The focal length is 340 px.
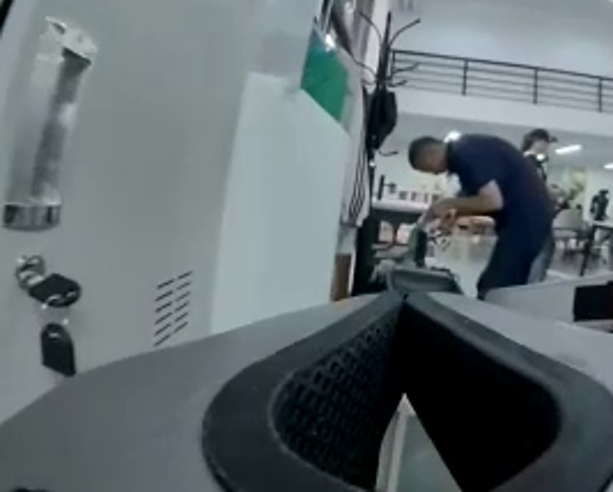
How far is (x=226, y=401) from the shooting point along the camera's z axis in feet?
0.24

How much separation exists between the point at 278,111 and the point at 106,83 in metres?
0.23

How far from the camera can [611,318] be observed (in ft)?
0.50

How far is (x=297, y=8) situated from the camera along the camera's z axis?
654 millimetres

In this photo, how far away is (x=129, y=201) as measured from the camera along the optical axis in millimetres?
262

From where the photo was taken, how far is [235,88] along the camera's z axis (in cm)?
38.0

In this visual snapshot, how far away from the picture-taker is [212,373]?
82 mm

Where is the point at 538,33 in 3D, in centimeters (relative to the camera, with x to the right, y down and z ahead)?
(406.1, -358.5, 443.9)

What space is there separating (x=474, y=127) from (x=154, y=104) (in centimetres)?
646.0

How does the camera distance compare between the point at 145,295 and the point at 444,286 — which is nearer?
the point at 145,295

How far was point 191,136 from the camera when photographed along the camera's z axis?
1.066ft

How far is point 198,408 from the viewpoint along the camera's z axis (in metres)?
0.07

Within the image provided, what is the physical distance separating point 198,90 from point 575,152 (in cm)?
669.9

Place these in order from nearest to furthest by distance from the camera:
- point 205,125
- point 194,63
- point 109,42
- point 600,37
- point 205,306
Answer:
point 109,42
point 194,63
point 205,125
point 205,306
point 600,37

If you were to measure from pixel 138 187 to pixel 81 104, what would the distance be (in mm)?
89

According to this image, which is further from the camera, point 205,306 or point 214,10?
point 205,306

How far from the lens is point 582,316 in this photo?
16.3cm

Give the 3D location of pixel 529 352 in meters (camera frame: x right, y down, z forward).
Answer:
(0.049, 0.028, 0.073)

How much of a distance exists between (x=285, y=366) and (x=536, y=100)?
6.72 metres

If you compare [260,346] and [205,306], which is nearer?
[260,346]

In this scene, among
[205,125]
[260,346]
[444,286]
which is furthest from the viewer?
[444,286]

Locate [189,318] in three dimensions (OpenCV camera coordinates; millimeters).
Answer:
(-126, 81, 400)

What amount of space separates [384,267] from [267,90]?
4.253 ft
